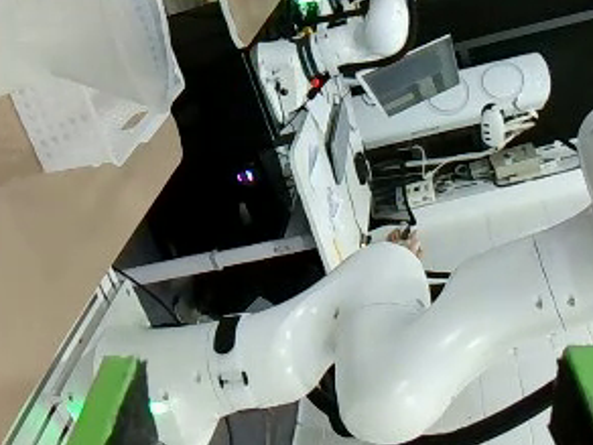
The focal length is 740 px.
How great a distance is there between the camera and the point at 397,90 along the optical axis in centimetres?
282.3

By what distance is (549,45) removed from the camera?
4445mm

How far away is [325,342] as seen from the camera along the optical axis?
802 mm

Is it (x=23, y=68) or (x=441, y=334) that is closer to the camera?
(x=23, y=68)

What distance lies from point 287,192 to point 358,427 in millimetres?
2245

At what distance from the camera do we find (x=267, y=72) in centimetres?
185.0

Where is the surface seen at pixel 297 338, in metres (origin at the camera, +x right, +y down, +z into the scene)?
(0.000, 0.127, 0.798)

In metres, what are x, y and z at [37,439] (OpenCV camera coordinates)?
(-0.272, 0.229, 0.718)

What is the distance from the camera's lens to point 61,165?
1.963 ft

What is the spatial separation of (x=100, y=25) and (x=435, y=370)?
48.0 centimetres

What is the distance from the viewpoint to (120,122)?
2.078ft

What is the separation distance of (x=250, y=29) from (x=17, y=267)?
1.379 m

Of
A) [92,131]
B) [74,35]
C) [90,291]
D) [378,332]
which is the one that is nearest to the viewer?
[74,35]

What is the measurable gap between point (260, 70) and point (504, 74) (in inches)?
105.43

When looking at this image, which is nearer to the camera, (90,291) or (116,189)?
(90,291)

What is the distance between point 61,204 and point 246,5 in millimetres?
1292

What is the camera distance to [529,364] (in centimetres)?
349.8

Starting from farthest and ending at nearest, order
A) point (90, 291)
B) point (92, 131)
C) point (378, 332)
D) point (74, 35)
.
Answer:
point (378, 332)
point (90, 291)
point (92, 131)
point (74, 35)

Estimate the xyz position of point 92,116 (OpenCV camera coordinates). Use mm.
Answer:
(-164, -82, 568)

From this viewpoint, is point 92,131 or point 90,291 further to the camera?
point 90,291

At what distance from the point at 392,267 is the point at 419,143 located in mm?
3875

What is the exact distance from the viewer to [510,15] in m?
4.380

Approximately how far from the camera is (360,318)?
2.472 ft
